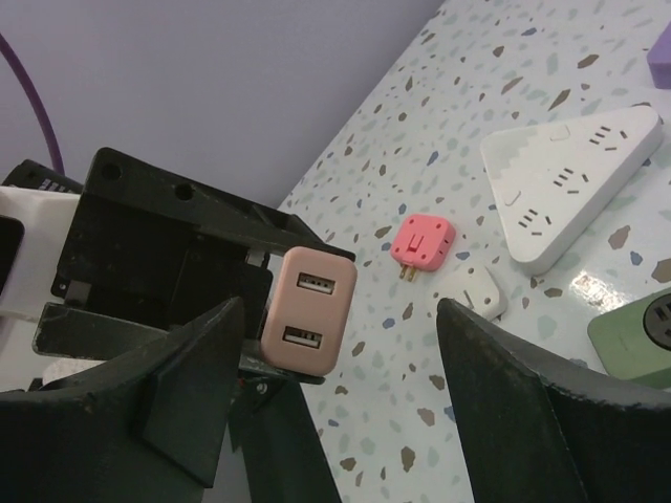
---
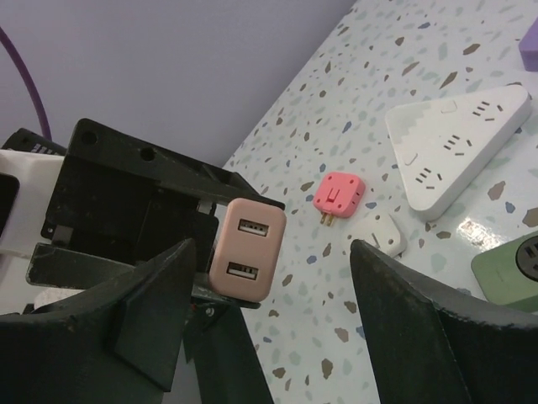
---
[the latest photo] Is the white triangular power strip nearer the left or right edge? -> right
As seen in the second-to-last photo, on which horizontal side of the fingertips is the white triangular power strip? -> right
